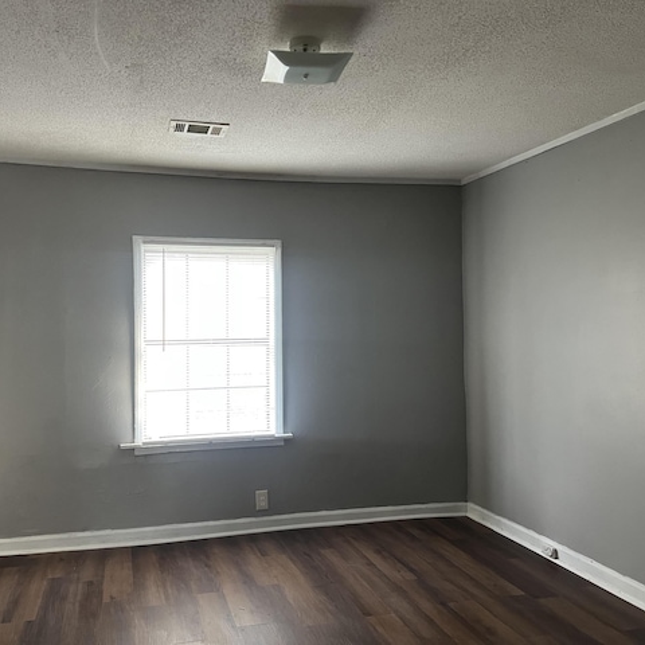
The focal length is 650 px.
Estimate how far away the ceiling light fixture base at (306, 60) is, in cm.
232.6
